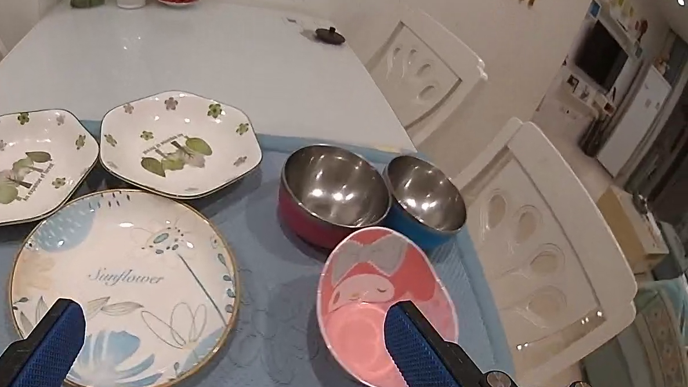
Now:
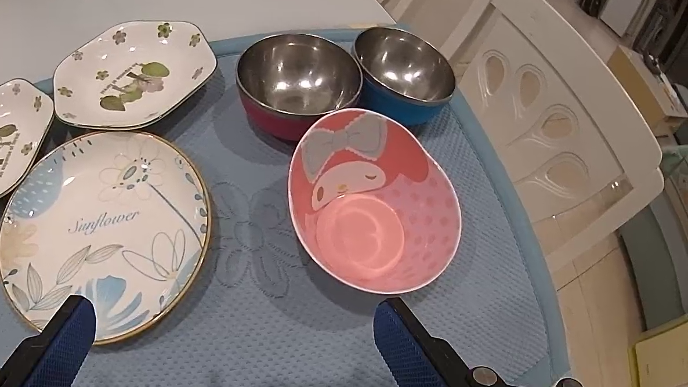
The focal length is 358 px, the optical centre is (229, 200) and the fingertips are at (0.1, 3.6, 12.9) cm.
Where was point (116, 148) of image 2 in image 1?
[153, 212]
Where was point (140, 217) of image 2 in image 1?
[164, 283]
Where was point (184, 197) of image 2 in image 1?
[213, 275]
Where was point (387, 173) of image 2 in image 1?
[396, 289]
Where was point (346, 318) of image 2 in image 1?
out of view
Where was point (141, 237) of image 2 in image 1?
[163, 302]
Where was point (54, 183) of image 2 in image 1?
[83, 226]
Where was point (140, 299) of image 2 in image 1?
[152, 360]
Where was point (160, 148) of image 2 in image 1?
[197, 223]
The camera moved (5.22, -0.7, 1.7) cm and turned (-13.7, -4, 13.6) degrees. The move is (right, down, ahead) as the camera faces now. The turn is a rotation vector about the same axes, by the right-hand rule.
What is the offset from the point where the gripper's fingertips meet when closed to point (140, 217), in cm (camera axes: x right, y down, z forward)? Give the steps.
Match in image 1: (164, 283)
Lens distortion: small
Corrected for the turn = (164, 283) rotated by (13.7, 4, -13.6) degrees = (201, 206)
Shift in x = 201 − 140 = 61 px
Pixels from centre = 201 − 229 = -28 px
Depth = (focal length × move right − pixels from centre × move ahead) ÷ shift = (358 × 5.22 − (-28) × 1.7) ÷ 61 = (1868.76 − (-47.6)) ÷ 61 = 1916.36 ÷ 61 = 31.4 cm
Right of the camera ≈ -8.0 cm
Down from the camera ≈ 1.5 cm
Offset = (right, down, depth) − fingertips = (-8.0, 1.5, 31.4) − (0.1, 3.6, 12.9) = (-8.1, -2.1, 18.5) cm
Would closing now pinch that exact spot? no
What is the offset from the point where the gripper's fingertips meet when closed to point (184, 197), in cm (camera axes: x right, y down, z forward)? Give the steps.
Match in image 1: (213, 275)
Lens distortion: small
Corrected for the turn = (213, 275) rotated by (13.7, 4, -13.6) degrees = (246, 188)
Shift in x = 246 − 184 = 62 px
Pixels from centre = 246 − 229 = 17 px
Depth = (focal length × move right − pixels from centre × move ahead) ÷ shift = (358 × 5.22 − 17 × 1.7) ÷ 62 = (1868.76 − 28.9) ÷ 62 = 1839.86 ÷ 62 = 29.7 cm
Right of the camera = (x − centre x) × depth ÷ focal length = (184 − 229) × 29.7 ÷ 358 = -3.7 cm
Down from the camera = (y − centre y) × depth ÷ focal length = (197 − 200) × 29.7 ÷ 358 = -0.2 cm
Offset = (right, down, depth) − fingertips = (-3.7, -0.2, 29.7) − (0.1, 3.6, 12.9) = (-3.8, -3.8, 16.8) cm
Would closing now pinch that exact spot? no
